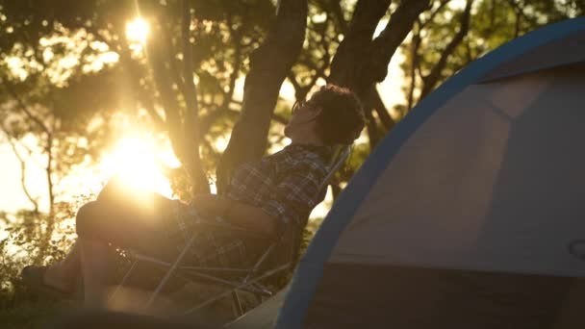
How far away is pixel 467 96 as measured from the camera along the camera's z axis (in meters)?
3.69

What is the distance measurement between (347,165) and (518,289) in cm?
798

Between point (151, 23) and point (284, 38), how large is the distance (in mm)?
2630

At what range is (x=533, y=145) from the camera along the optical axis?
3.69m

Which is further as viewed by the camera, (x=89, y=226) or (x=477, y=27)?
(x=477, y=27)

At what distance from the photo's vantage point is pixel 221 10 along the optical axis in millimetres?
12664

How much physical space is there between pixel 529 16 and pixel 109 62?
7172 millimetres

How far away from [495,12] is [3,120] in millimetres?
13496

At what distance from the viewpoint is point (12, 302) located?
279 inches

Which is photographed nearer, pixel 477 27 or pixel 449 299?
pixel 449 299

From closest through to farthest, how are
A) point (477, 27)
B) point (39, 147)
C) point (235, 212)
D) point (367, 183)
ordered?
1. point (367, 183)
2. point (235, 212)
3. point (477, 27)
4. point (39, 147)

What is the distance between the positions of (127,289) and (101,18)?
8.47 meters

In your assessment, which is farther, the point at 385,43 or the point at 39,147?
the point at 39,147

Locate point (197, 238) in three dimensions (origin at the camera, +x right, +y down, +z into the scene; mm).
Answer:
(-443, 344, 4441)

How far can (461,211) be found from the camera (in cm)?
362

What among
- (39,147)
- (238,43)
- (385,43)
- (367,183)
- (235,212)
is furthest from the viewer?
(39,147)

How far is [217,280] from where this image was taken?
173 inches

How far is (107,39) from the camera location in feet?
42.4

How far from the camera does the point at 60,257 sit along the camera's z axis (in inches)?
293

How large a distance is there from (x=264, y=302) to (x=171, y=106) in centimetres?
402

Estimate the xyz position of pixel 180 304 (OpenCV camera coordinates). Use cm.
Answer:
(-53, 66, 451)

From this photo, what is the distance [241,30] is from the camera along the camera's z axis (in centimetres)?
1359

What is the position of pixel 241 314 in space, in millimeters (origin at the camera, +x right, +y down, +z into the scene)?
(-251, 729, 4629)
